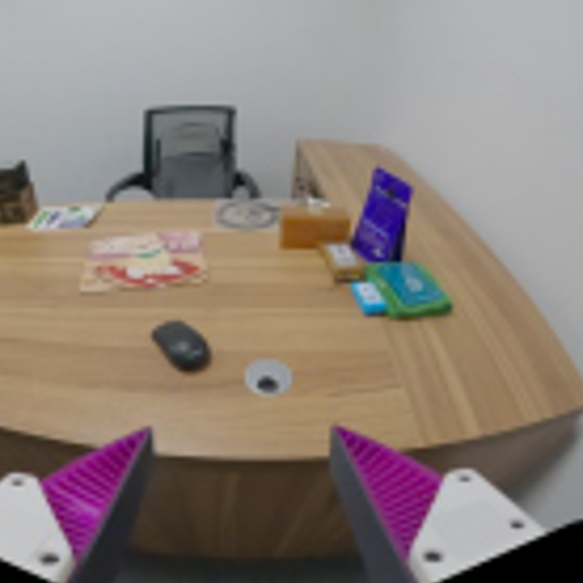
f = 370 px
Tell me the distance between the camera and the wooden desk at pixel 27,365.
It's 46.8 centimeters away.

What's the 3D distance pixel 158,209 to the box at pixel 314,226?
About 42.9 centimeters apart.

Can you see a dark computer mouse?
Yes

